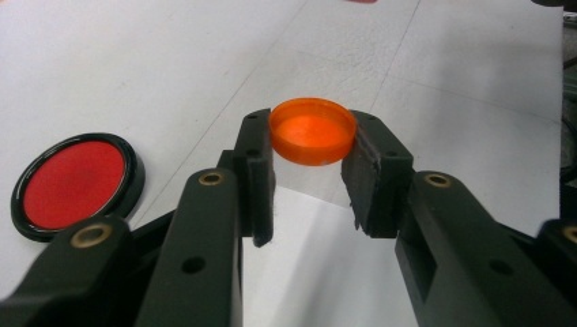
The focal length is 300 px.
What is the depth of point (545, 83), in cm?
19.8
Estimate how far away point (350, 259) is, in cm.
14.5
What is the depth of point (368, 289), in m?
0.138
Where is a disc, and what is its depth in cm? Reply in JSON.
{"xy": [74, 184], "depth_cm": 16.5}
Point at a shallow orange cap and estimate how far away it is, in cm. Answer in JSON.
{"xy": [313, 128], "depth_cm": 8.8}
